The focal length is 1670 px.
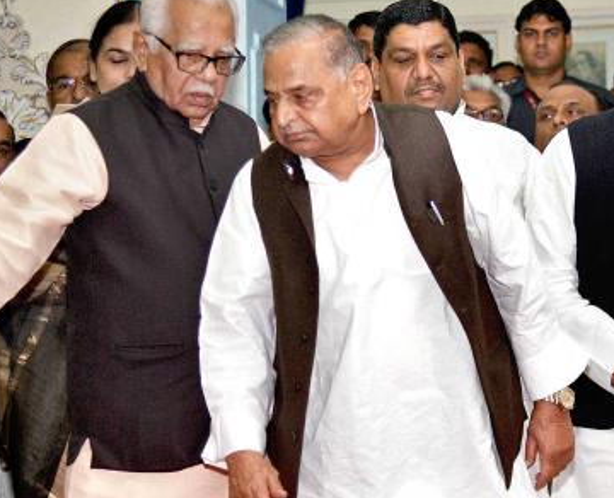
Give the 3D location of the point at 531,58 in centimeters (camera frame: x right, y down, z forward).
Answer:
(96, -81, 715)

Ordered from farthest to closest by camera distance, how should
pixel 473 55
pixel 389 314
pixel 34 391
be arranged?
pixel 473 55
pixel 34 391
pixel 389 314

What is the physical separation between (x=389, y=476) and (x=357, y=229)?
1.72 feet

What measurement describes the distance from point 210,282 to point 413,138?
0.53 metres

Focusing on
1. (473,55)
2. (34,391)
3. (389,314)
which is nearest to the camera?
(389,314)

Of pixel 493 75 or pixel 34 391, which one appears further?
pixel 493 75

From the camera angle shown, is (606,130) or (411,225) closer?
(411,225)

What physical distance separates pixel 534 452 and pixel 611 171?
3.00ft

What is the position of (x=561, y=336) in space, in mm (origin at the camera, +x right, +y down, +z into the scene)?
(560, 193, 3652)

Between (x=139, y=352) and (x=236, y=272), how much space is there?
322mm

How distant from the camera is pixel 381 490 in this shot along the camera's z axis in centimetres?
347

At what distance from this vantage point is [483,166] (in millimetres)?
3616

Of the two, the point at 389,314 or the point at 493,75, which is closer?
the point at 389,314

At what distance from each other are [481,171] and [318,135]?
0.40m

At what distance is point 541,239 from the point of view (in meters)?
4.31

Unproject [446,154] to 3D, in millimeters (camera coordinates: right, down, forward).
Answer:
(298, -203, 3580)

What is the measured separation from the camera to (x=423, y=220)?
3.50 m

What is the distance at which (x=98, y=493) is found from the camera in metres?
3.69

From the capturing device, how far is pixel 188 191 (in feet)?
12.5

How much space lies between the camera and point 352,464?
3.48 metres

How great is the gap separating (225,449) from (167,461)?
309 millimetres

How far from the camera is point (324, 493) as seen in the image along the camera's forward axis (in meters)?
3.52

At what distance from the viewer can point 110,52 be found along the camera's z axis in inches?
183
